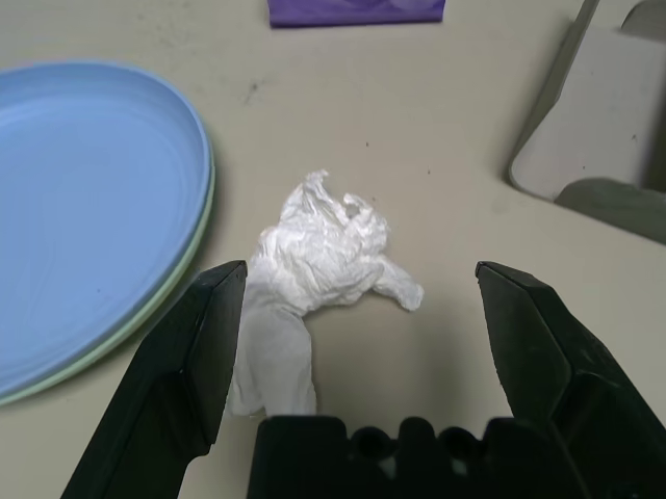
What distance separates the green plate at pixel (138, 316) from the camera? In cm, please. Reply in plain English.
I'd say 16.5 cm.

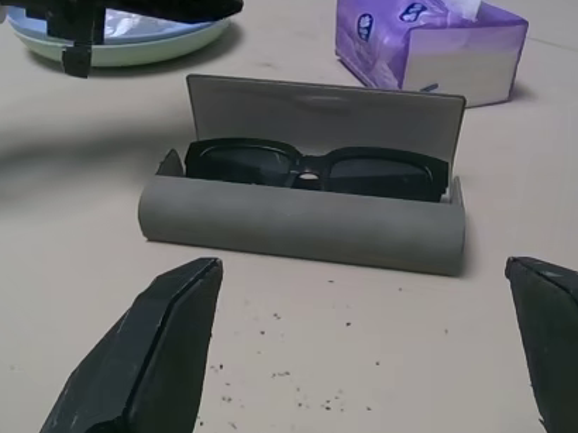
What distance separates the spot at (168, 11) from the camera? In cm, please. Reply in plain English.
I'd say 30.3 cm.

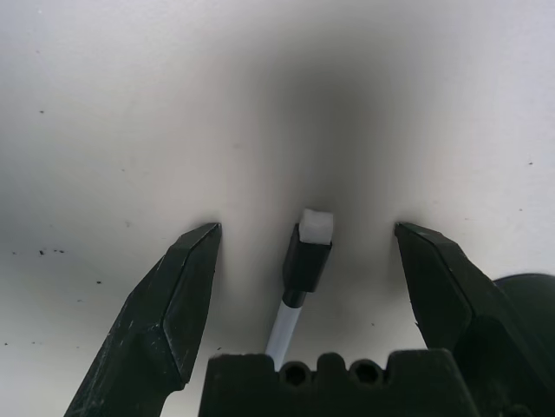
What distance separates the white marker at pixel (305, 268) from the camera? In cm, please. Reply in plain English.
I'd say 12.0 cm.

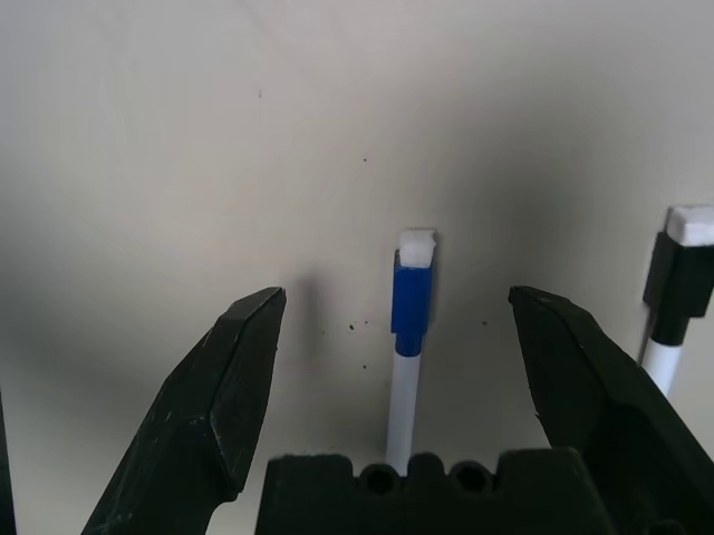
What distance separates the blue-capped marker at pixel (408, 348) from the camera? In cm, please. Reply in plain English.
I'd say 13.6 cm.

